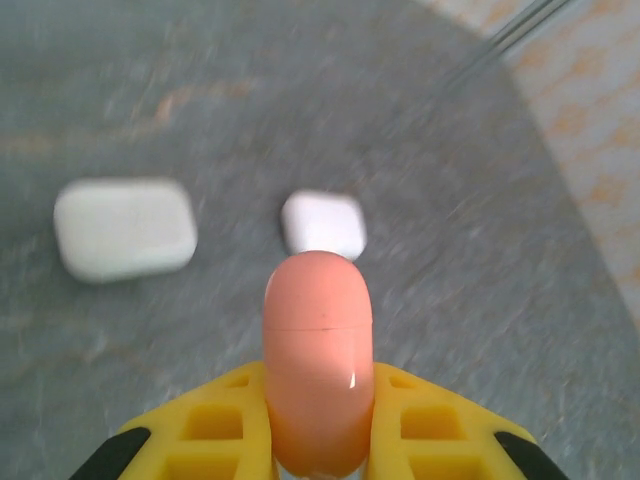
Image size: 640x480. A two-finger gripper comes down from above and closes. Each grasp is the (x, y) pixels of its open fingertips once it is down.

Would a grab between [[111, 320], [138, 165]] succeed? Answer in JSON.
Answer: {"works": true}

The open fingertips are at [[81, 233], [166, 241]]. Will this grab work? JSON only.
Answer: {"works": false, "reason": "too_narrow"}

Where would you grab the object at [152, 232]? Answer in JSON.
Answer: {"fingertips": [[114, 175], [138, 300]]}

